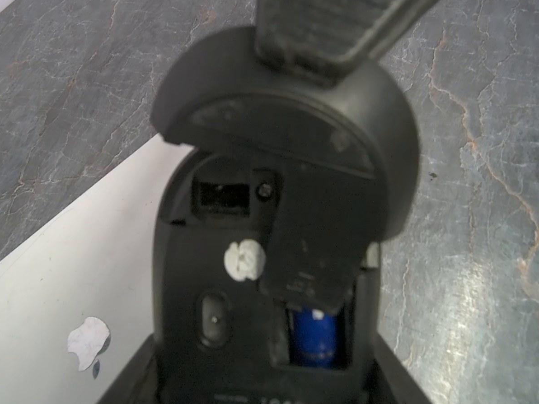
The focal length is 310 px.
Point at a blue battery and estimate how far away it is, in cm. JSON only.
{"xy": [315, 329], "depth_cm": 6.9}
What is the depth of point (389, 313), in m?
0.218
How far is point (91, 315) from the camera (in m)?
0.239
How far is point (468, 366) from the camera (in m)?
0.200
